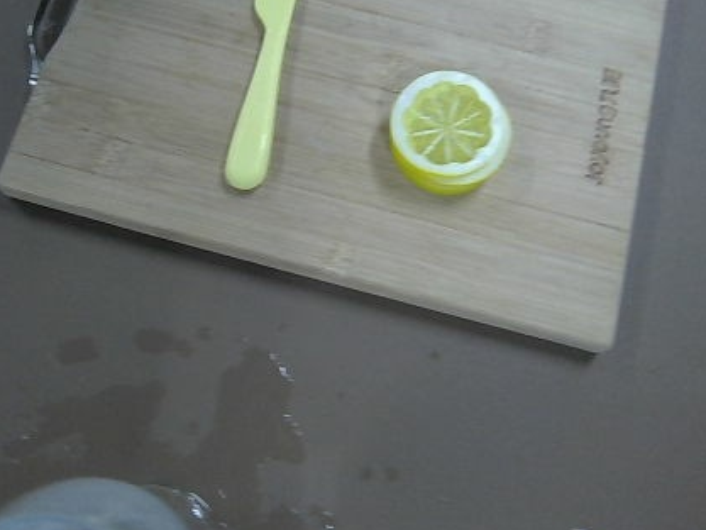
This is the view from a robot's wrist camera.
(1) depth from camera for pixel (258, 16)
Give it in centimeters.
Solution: Roughly 42.8 centimeters.
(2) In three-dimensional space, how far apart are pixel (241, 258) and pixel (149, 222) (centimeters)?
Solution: Roughly 5.1 centimeters.
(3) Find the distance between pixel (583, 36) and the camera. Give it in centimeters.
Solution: Roughly 45.1 centimeters.
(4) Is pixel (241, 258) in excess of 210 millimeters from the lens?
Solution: Yep.
